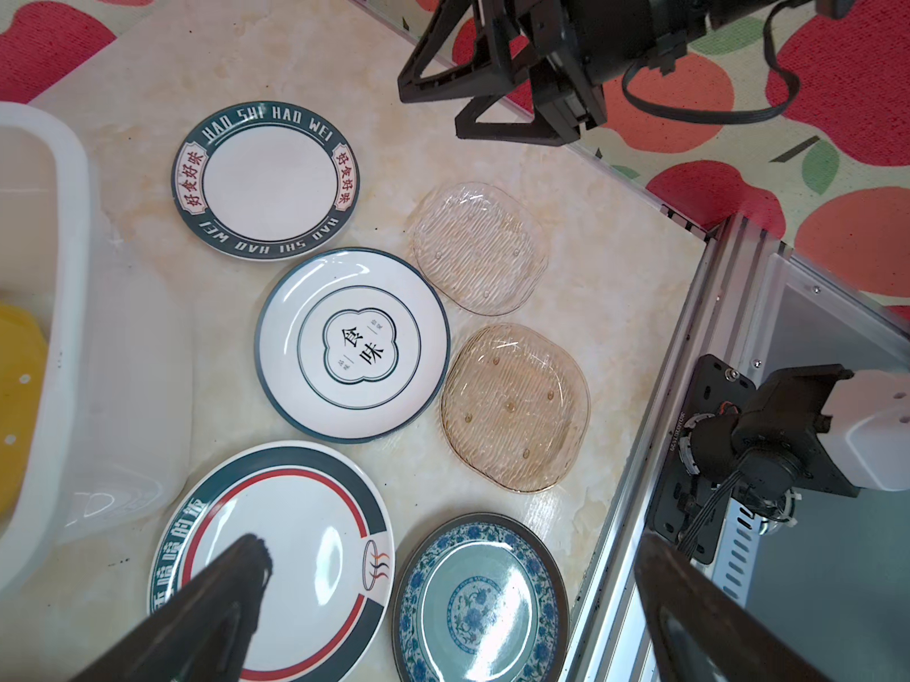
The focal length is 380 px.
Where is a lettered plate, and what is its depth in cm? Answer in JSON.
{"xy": [353, 330], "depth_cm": 37.8}
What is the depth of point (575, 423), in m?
0.393
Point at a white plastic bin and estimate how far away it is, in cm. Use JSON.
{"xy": [12, 231], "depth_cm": 26.5}
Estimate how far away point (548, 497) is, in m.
0.371
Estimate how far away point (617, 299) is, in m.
0.448
